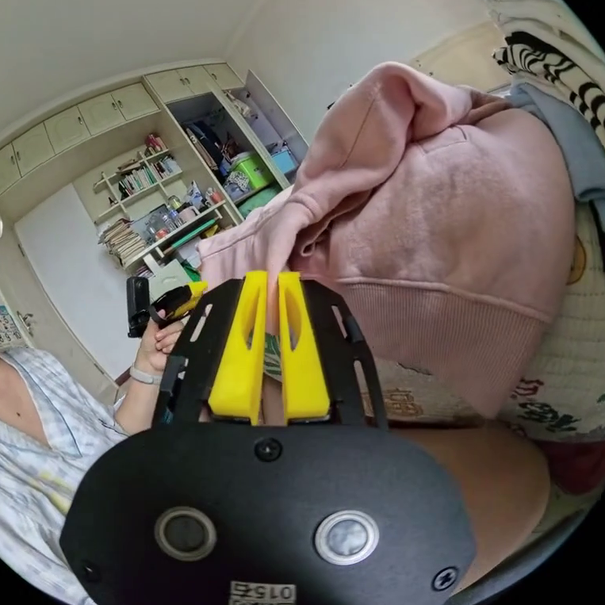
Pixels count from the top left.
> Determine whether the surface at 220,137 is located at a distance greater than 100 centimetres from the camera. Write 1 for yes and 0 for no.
1
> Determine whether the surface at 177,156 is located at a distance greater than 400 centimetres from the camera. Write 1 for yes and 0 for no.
0
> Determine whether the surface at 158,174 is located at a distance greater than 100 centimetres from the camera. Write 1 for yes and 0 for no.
1
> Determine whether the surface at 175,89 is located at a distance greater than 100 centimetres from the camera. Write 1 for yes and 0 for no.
1
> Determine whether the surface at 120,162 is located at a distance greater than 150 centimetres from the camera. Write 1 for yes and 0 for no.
1
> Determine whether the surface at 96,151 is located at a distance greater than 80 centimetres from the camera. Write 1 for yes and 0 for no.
1
